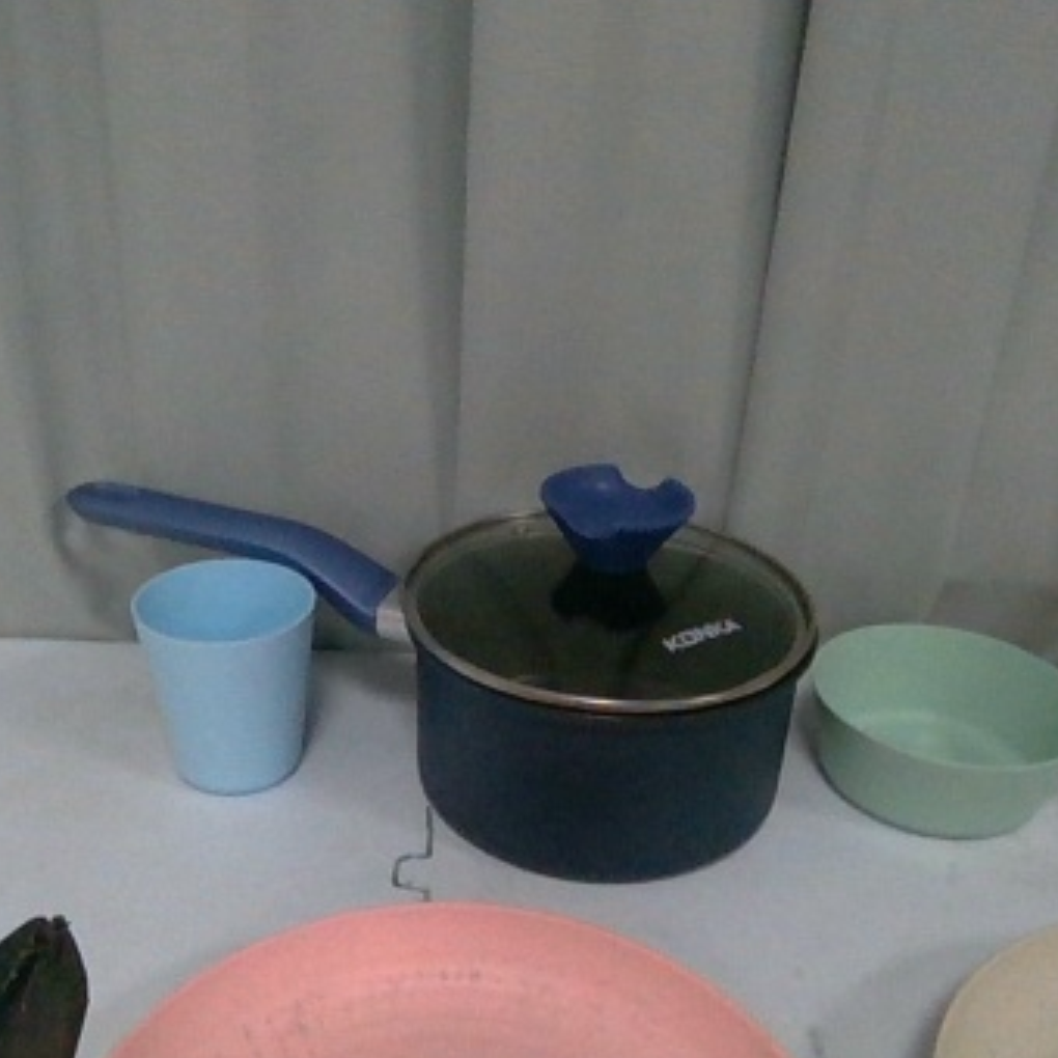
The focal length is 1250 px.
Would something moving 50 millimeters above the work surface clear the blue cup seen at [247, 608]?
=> no
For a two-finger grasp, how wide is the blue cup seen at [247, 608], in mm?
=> 64
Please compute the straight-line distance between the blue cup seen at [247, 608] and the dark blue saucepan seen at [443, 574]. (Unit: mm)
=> 94
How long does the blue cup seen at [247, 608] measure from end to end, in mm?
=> 104
